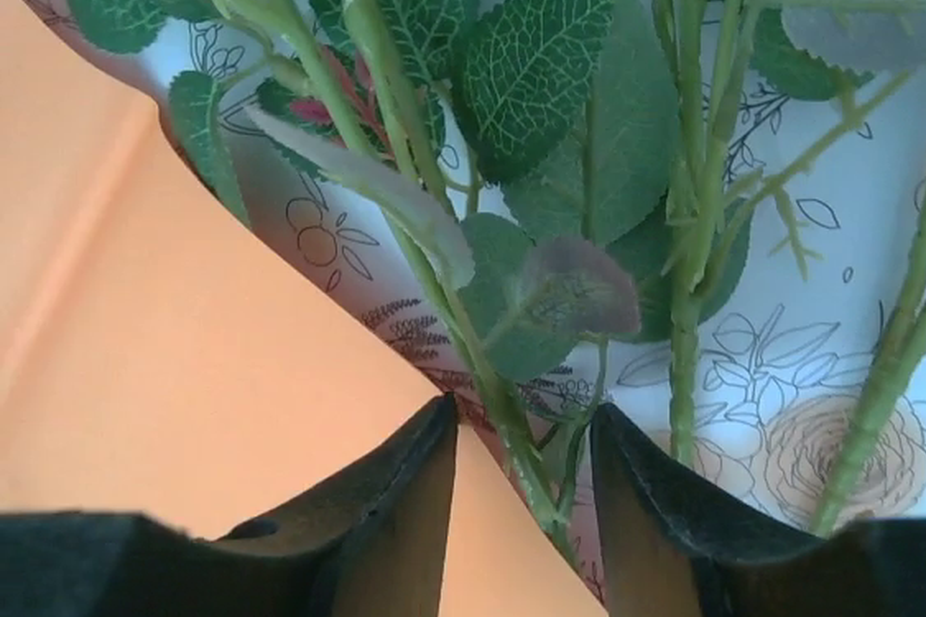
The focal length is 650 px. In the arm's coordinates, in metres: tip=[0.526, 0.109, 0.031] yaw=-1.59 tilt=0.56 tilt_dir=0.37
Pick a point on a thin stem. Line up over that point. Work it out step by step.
Thin stem: pixel (489, 379)
Where the gripper would land: (534, 389)
Error right in the image ≈ 0.001 m
Error up in the image ≈ 0.022 m
Image right, in the arm's axes = (cos(yaw), sin(yaw)) = (cos(-1.59), sin(-1.59)) = (-0.019, -1.000)
Image up, in the arm's axes = (-sin(yaw), cos(yaw)) = (1.000, -0.019)
Move = error right × image right + error up × image up = 0.001 × (-0.019, -1.000) + 0.022 × (1.000, -0.019) = (0.022, -0.001) m
New position = tip + move = (0.526, 0.109) + (0.022, -0.001) = (0.548, 0.108) m
Distance to move = √(0.022² + (-0.001)²) = 0.022 m
Lined up to begin with (within 0.02 m)? 0.022 ≥ 0.02, so no
